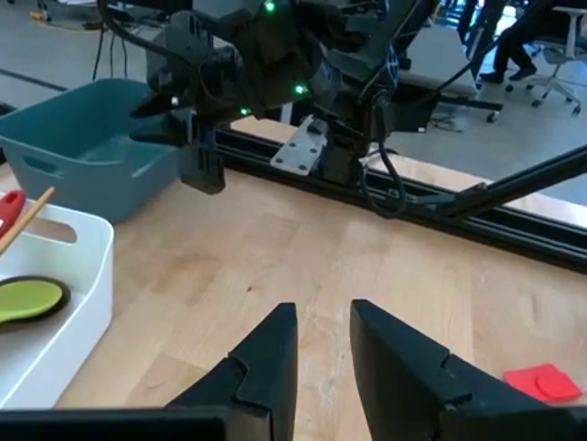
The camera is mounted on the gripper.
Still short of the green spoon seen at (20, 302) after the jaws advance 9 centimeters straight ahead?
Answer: yes
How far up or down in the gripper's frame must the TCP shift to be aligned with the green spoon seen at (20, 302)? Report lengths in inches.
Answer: It's 3.4 inches down.
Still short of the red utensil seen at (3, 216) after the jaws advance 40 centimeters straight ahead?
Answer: no
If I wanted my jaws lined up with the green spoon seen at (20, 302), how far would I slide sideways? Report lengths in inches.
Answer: Probably 7.6 inches left.
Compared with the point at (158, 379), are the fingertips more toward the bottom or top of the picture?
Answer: The fingertips are nearer the top of the picture than the point at (158, 379).
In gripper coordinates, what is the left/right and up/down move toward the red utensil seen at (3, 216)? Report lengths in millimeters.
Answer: It's 202 millimeters left and 28 millimeters down in the gripper's frame.
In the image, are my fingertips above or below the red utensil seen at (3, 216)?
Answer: The fingertips appear below the red utensil seen at (3, 216) in the image.
